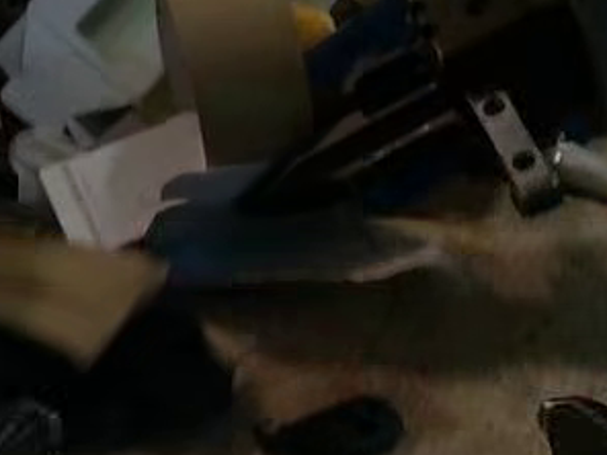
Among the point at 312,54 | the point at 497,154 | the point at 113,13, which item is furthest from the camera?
the point at 113,13

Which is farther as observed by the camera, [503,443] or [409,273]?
[409,273]

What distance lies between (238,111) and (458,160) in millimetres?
71

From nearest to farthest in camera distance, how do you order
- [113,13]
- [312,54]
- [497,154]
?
1. [497,154]
2. [312,54]
3. [113,13]

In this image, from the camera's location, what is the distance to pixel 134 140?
321 mm

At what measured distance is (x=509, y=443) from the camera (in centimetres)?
25.2

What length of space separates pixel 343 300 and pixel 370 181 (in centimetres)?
5.5

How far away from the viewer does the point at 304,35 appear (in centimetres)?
29.8

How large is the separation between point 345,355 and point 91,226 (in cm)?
10.1

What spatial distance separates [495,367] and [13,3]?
0.257 metres

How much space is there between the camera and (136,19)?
0.358 metres

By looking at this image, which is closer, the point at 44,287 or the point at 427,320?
the point at 44,287

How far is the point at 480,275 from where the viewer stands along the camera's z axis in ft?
1.052

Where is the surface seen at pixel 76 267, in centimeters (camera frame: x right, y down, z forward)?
(-6.7, 1.2, 24.6)

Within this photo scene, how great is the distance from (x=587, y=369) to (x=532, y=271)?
0.054 m

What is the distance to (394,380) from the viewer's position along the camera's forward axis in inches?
10.72

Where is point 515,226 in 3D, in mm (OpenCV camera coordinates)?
(87, 0, 349)

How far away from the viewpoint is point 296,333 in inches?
11.42

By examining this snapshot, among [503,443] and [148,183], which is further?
[148,183]

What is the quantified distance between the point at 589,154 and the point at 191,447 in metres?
0.218

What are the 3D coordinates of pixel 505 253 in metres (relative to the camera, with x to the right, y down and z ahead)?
(0.079, 0.011, 0.334)

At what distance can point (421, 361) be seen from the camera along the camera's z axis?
0.920 ft

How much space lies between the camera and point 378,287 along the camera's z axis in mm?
312
